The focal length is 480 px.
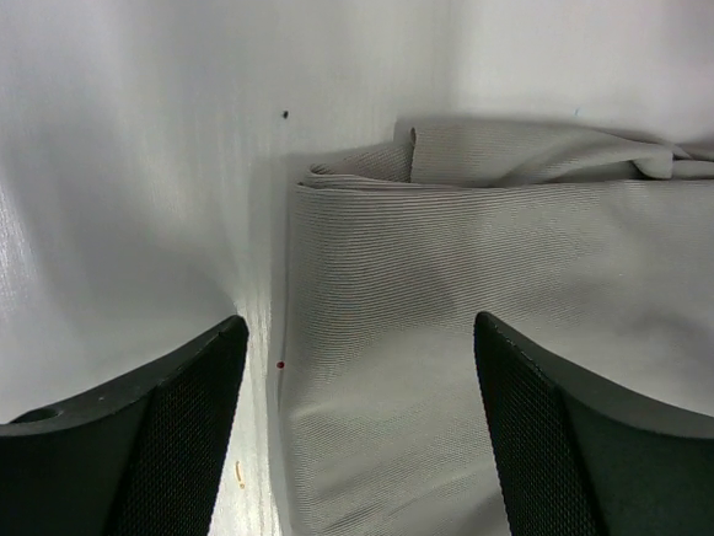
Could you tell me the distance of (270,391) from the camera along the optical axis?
167 mm

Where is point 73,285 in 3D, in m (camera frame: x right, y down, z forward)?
(-0.075, 0.005, 0.126)

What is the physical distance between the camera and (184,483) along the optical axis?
0.098 meters

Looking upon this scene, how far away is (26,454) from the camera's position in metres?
0.053

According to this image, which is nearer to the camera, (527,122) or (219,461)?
(219,461)

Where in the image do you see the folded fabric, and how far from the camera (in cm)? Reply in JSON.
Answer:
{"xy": [477, 299], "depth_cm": 17.6}

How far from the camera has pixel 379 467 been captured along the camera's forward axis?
0.624 feet

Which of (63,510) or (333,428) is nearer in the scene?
(63,510)

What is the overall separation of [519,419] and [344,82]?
0.343 ft

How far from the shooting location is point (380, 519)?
0.189 metres

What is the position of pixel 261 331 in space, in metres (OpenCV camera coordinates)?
(-0.031, 0.021, 0.158)

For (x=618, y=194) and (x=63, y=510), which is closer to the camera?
(x=63, y=510)

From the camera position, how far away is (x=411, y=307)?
6.38 inches

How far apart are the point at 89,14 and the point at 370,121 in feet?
0.261

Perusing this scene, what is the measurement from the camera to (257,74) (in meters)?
0.131

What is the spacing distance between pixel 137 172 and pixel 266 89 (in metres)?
0.042

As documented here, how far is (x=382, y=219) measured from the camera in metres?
0.146

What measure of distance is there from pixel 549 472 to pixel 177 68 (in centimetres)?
12.5
